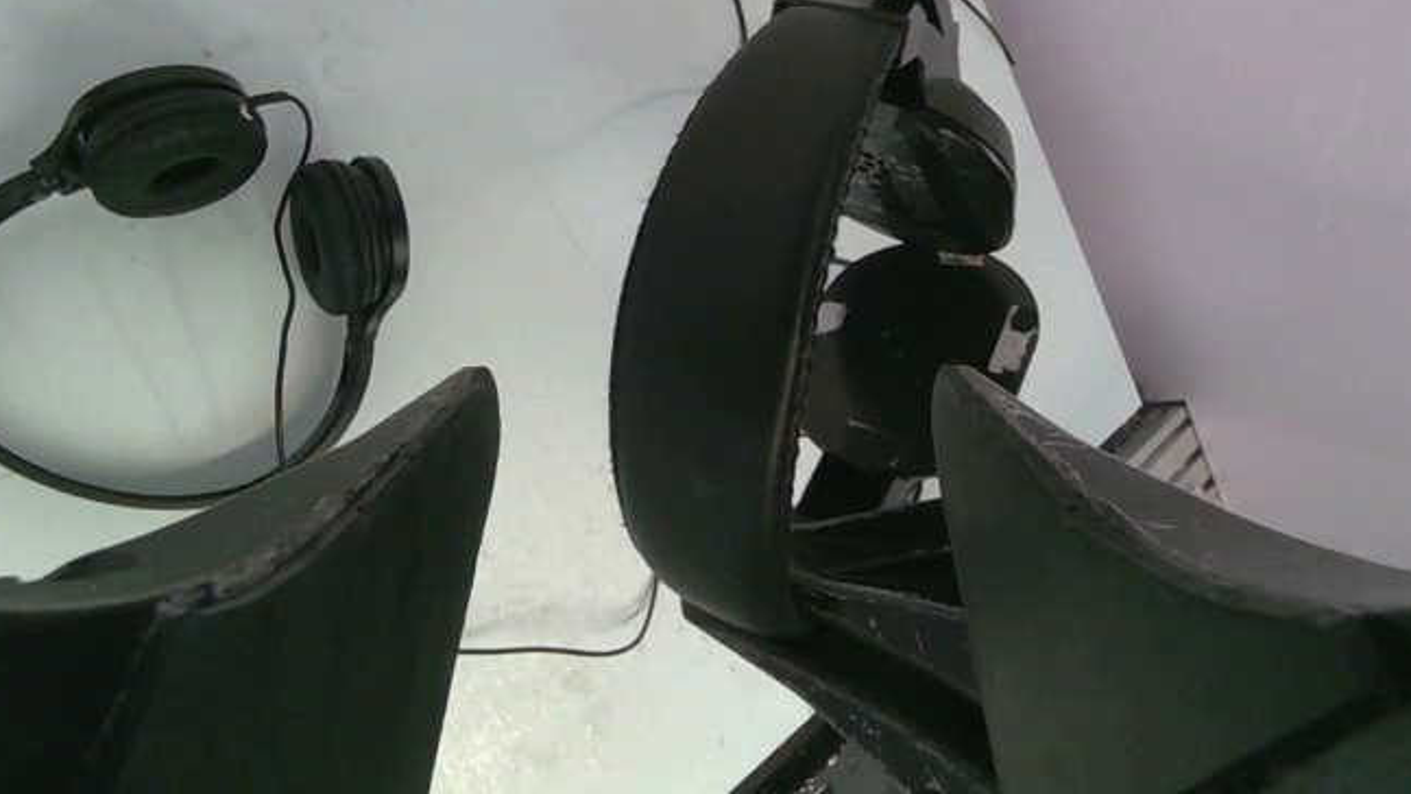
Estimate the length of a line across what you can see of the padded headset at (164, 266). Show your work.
Actual size ≈ 17.4 cm
Opposite edges: (81, 496), (233, 80)
Size in the image = √((233 − 81)² + (496 − 80)²) = 443 px
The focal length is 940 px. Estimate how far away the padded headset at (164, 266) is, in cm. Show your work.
Distance from the camera = focal length × actual size ÷ size in the image = 940 × 17.4 ÷ 443 = 36.9 cm
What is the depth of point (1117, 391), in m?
0.80
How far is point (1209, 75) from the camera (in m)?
0.72
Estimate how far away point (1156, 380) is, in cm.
85.1
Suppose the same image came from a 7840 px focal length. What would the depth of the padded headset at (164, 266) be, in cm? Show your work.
Distance from the camera = focal length × actual size ÷ size in the image = 7840 × 17.4 ÷ 443 = 307.9 cm
